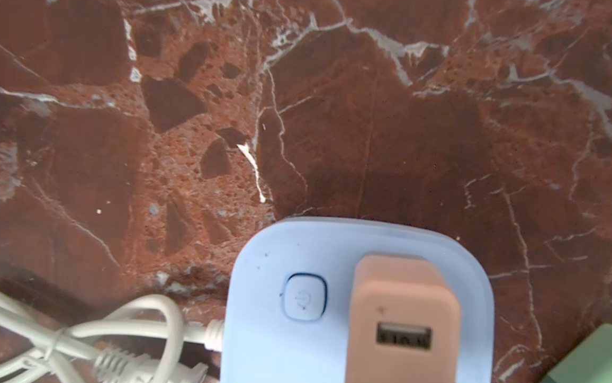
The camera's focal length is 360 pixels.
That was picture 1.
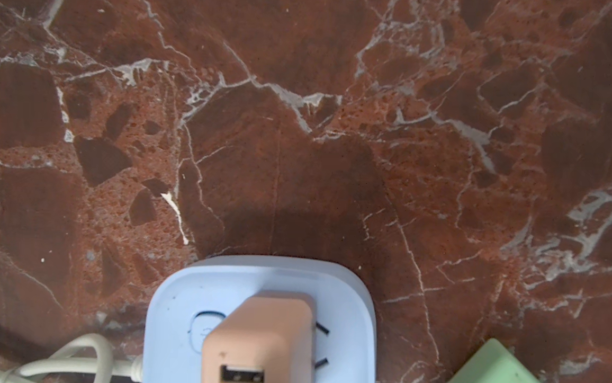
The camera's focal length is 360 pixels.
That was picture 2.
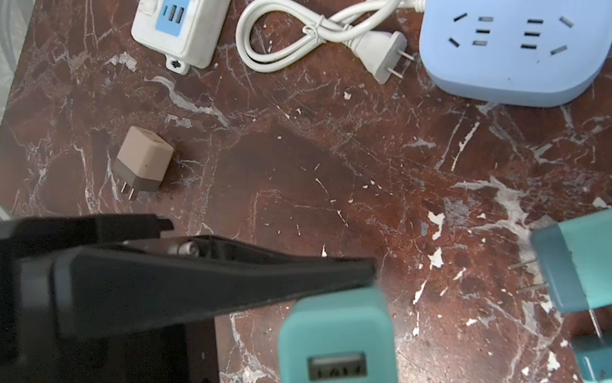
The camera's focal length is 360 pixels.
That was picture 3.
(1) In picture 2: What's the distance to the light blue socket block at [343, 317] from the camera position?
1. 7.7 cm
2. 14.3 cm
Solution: 2.
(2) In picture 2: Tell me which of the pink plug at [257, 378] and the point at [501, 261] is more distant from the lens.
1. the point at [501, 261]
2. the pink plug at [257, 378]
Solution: 1.
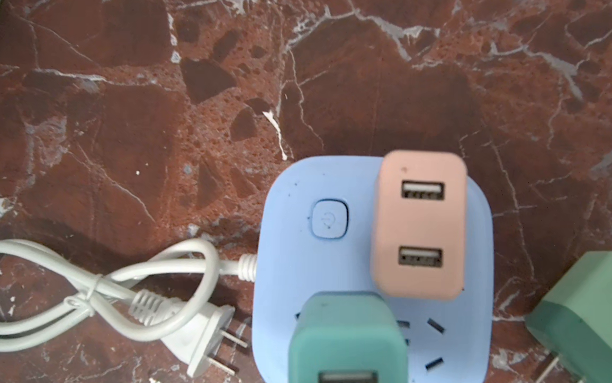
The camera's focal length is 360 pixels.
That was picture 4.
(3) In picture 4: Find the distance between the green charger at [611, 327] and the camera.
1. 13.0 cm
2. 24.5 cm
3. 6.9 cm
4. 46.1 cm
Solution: 1.
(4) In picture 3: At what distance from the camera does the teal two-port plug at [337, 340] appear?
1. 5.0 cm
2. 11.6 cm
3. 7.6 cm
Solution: 3.
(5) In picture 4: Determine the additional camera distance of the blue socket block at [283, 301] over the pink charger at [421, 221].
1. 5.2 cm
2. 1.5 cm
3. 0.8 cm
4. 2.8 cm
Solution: 1.
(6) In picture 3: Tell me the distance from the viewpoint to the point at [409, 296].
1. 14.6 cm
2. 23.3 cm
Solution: 2.
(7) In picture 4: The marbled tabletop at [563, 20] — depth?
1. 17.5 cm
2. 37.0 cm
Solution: 1.
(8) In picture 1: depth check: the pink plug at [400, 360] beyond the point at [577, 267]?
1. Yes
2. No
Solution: 2.
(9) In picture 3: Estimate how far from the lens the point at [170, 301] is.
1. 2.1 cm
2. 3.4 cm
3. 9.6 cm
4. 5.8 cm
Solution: 3.
